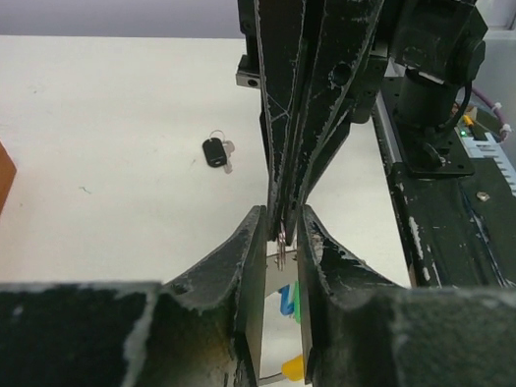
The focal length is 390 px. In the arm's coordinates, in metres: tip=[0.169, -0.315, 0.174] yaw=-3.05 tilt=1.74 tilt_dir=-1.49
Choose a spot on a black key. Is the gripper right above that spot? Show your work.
Black key: pixel (217, 152)
Spot straight below the gripper: (292, 373)
Gap right in the picture ~ -0.078 m
Gap up in the picture ~ 0.227 m
Picture right, in the arm's axes = (cos(yaw), sin(yaw)) = (cos(-3.05), sin(-3.05)) = (-0.996, -0.091)
Picture up, in the arm's axes = (-sin(yaw), cos(yaw)) = (0.091, -0.996)
Move = gap right * picture right + gap up * picture up = -0.078 * (-0.996, -0.091) + 0.227 * (0.091, -0.996) = (0.098, -0.219) m
Goal = tip + move = (0.169, -0.315) + (0.098, -0.219) = (0.267, -0.534) m
Length of the move = sqrt(0.098**2 + (-0.219)**2) = 0.240 m
Lined up (within 0.02 m)? 0.240 >= 0.02, so no
